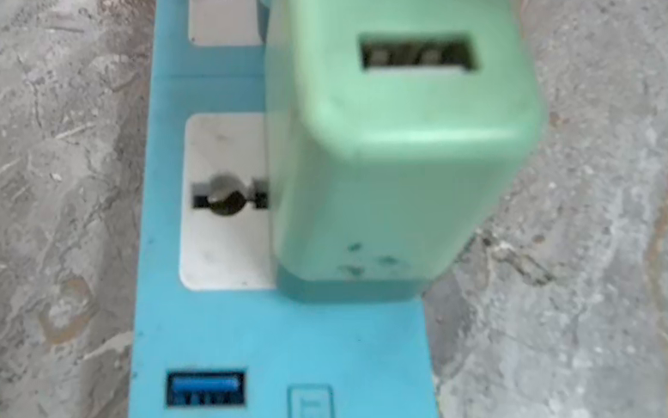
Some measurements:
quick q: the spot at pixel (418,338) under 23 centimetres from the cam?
Yes
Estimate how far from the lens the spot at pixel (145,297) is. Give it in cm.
9.2 centimetres
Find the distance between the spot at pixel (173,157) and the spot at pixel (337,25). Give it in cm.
5.2 centimetres
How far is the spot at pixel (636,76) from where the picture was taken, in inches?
6.5 inches
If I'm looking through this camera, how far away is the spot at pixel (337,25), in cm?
6.1 centimetres
